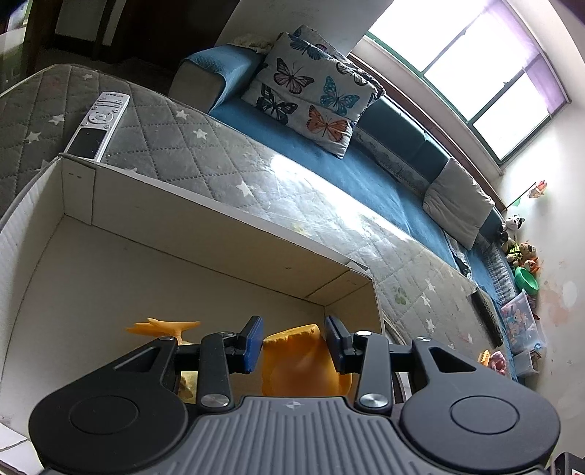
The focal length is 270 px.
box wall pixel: (227, 227)
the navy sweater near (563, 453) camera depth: Not in view
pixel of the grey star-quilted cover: (227, 161)
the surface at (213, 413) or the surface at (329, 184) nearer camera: The surface at (213, 413)
